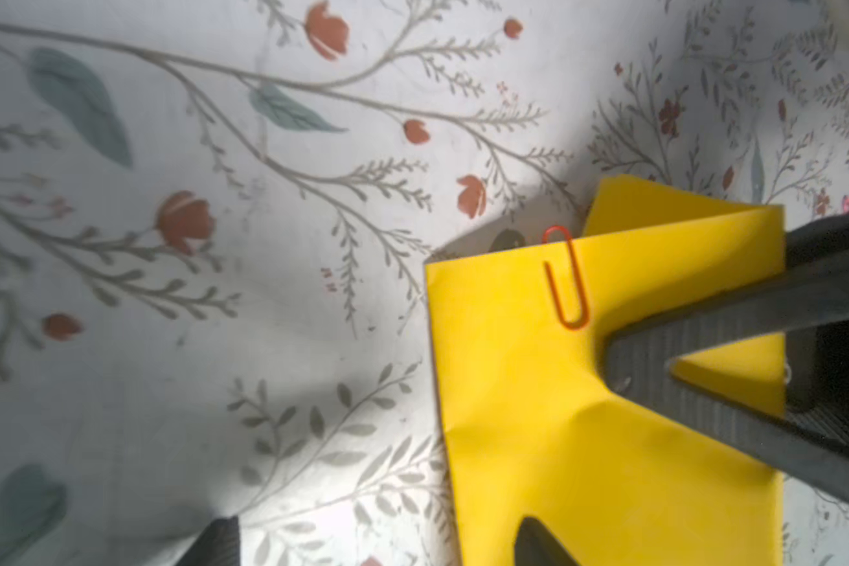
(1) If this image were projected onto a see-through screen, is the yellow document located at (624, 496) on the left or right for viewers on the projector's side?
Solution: right
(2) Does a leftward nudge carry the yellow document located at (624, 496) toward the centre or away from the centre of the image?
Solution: toward the centre
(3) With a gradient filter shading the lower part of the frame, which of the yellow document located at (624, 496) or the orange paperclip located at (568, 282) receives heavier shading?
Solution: the yellow document
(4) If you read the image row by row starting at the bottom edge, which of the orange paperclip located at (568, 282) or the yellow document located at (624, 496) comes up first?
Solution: the yellow document
